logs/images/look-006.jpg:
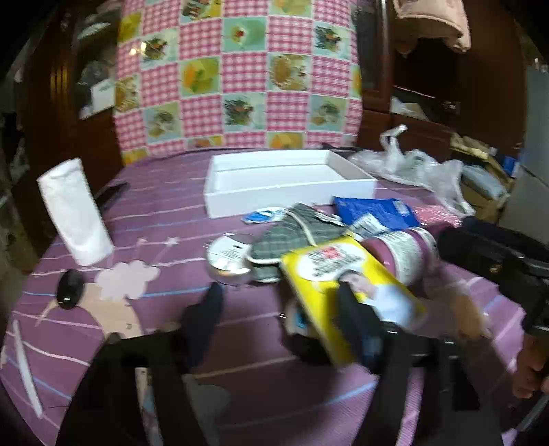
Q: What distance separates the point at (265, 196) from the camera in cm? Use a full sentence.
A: The range from the camera to the point at (265, 196) is 28.7 centimetres.
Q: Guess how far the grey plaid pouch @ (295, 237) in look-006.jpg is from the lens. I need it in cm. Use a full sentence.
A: The distance between the lens and the grey plaid pouch @ (295, 237) in look-006.jpg is 18.4 centimetres.
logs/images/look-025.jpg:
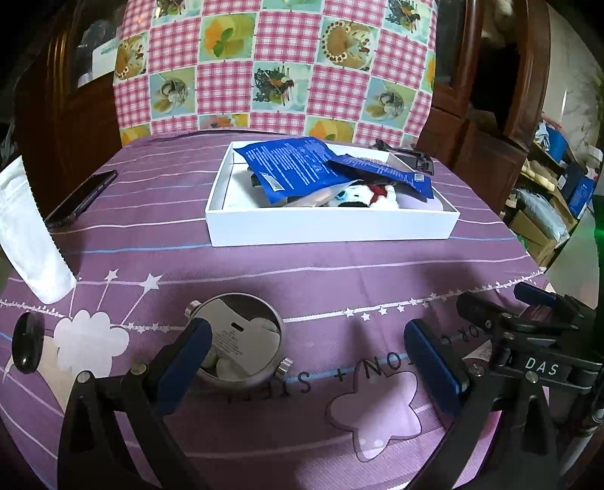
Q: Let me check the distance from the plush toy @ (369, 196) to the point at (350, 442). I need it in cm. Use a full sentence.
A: The distance separating the plush toy @ (369, 196) and the point at (350, 442) is roughly 21.6 centimetres.
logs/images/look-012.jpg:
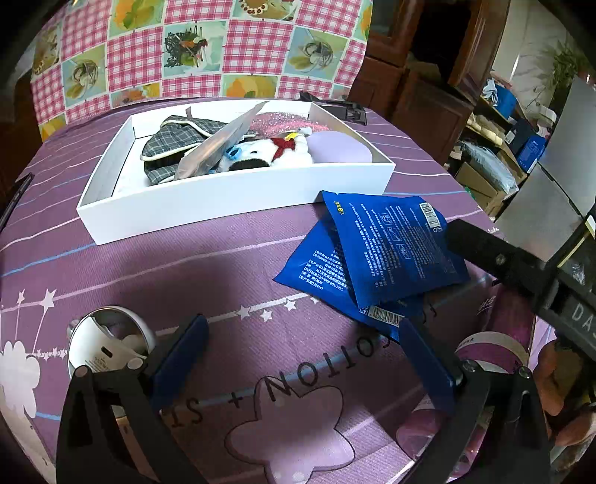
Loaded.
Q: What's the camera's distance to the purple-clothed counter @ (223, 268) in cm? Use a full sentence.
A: From where the picture was taken, the purple-clothed counter @ (223, 268) is about 13.7 centimetres away.
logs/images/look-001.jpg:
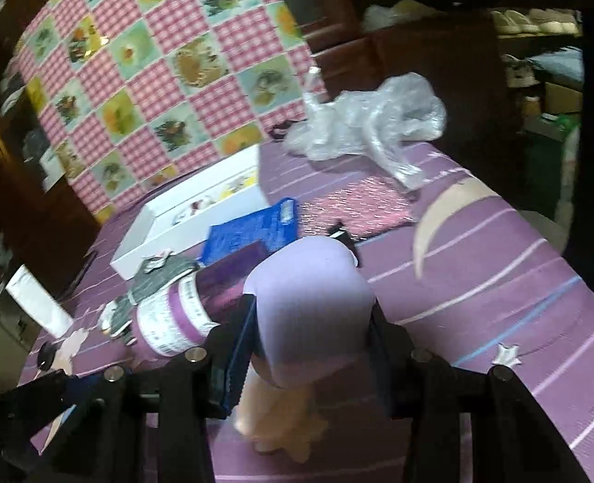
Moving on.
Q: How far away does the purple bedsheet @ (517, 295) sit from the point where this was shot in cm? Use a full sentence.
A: The estimated depth of the purple bedsheet @ (517, 295) from the camera is 13.9 centimetres.
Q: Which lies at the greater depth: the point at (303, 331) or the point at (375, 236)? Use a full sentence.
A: Ranking the point at (303, 331) and the point at (375, 236) by depth, the farther comes out as the point at (375, 236).
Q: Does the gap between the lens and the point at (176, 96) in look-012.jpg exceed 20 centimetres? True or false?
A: true
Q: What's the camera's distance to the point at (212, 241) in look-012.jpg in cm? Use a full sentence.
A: The range from the camera to the point at (212, 241) in look-012.jpg is 14.9 centimetres.
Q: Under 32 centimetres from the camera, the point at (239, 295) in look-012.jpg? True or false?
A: true
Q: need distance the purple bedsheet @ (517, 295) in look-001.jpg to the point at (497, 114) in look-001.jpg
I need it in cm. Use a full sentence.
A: The actual distance between the purple bedsheet @ (517, 295) in look-001.jpg and the point at (497, 114) in look-001.jpg is close to 77.2 centimetres.
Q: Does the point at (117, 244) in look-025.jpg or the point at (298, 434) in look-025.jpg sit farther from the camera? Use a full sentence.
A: Of the point at (117, 244) in look-025.jpg and the point at (298, 434) in look-025.jpg, the camera is farther from the point at (117, 244) in look-025.jpg.
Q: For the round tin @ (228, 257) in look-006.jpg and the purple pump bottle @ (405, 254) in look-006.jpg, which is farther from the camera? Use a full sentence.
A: Of the pair the round tin @ (228, 257) in look-006.jpg and the purple pump bottle @ (405, 254) in look-006.jpg, the one farther out is the round tin.
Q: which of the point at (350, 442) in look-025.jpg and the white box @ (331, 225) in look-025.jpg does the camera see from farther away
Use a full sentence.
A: Depth comparison of the point at (350, 442) in look-025.jpg and the white box @ (331, 225) in look-025.jpg: the farther is the white box @ (331, 225) in look-025.jpg.
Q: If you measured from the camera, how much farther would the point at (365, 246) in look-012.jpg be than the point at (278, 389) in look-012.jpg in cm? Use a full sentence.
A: The depth gap between the point at (278, 389) in look-012.jpg and the farther point at (365, 246) in look-012.jpg is 5.7 centimetres.
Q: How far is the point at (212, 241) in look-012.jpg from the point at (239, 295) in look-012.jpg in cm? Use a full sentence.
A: distance from the point at (212, 241) in look-012.jpg to the point at (239, 295) in look-012.jpg is roughly 4.6 centimetres
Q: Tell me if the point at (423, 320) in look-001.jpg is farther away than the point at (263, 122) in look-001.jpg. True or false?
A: false
